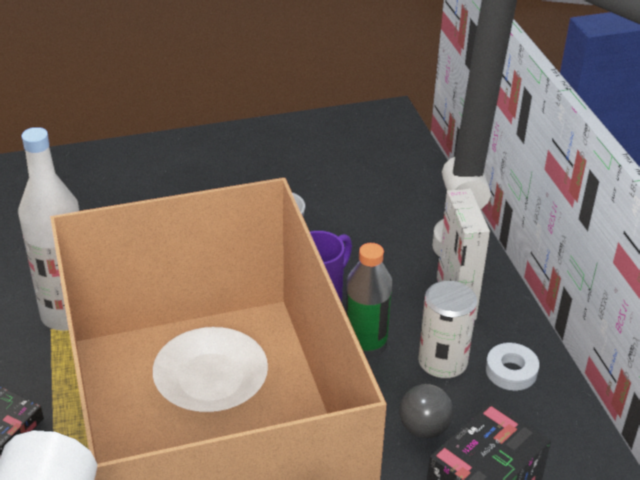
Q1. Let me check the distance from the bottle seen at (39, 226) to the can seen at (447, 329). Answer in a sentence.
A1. Going straight from the bottle seen at (39, 226) to the can seen at (447, 329) covers 53 centimeters.

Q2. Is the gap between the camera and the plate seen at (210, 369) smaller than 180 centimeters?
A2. Yes

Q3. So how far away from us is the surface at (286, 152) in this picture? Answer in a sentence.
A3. Measured from the camera, the surface at (286, 152) is 182 centimeters away.

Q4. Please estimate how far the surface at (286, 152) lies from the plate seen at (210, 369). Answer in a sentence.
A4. As the crow flies, the surface at (286, 152) to the plate seen at (210, 369) is 51 centimeters.

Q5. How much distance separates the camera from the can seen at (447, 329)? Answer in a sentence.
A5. The can seen at (447, 329) has a depth from the camera of 137 centimeters.

